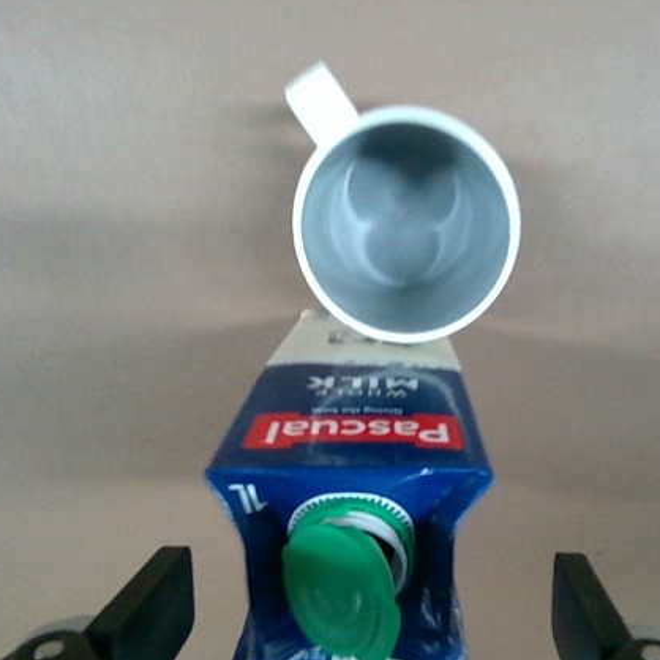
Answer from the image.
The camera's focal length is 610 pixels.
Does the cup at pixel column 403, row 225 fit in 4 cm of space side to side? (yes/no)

no

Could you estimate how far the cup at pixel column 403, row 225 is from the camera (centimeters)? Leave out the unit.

30.7

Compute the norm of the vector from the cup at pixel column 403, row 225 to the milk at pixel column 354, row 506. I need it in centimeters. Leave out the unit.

19.0

